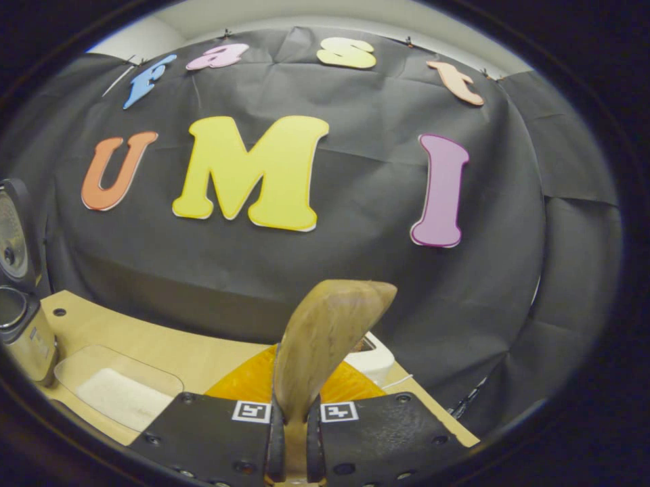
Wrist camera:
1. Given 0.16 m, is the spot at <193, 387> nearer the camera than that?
no
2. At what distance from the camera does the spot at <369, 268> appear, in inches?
I'd say 18.9 in.
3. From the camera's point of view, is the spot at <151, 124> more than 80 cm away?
no
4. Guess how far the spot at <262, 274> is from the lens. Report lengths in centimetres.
The camera is 46.4 cm from the spot at <262, 274>.
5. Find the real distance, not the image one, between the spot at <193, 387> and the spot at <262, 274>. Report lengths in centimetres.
About 31.7 cm.
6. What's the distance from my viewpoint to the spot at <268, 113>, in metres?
0.461 m or so.
